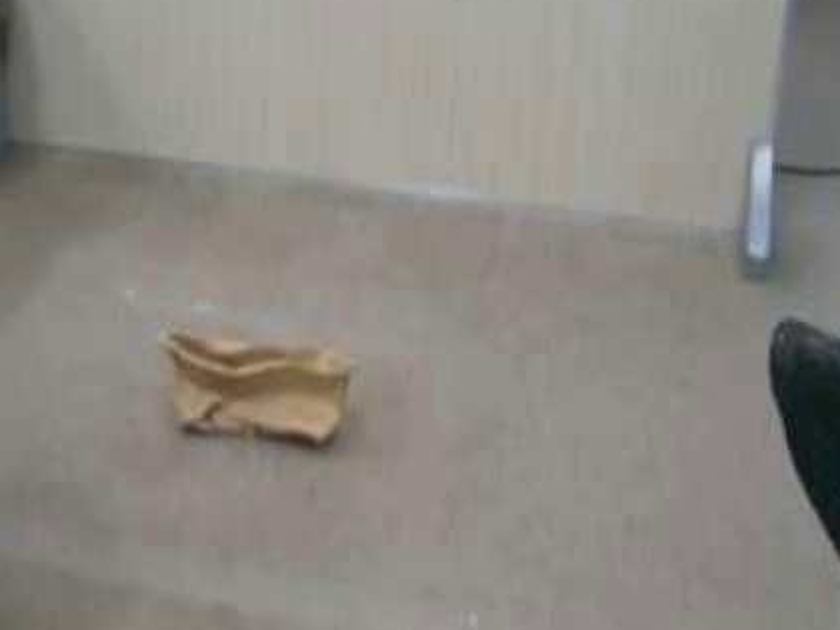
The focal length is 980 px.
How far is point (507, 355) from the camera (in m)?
1.164
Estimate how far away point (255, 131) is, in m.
1.600
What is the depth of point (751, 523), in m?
0.918
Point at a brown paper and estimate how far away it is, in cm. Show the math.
Location: (237, 387)
Opposite edges: (172, 379), (344, 399)
Apparent span = sqrt((344 - 172)**2 + (399 - 379)**2) = 173 px
Real span ~ 18.2 cm
Distance from the camera = focal length * real span / apparent span = 980 * 18.2 / 173 = 103.1 cm
